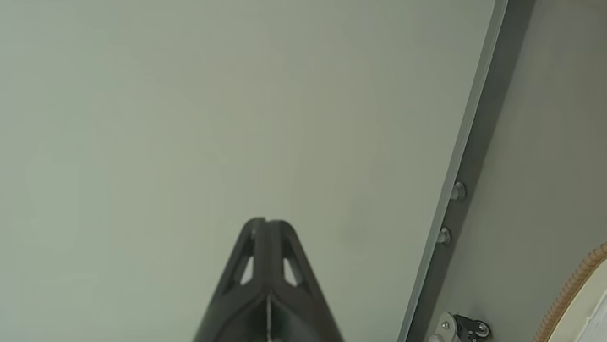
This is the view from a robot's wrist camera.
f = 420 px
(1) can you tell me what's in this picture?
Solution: a dark gripper points at a big, plain pale panel with a grey edge strip and two round knobs, with a small wheel and part of a round thing with a tan woven-looking rim at the lower right.
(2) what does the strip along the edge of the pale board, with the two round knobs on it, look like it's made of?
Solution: grey metal, by the look of it
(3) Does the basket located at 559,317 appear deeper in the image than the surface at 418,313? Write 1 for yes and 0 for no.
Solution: 0
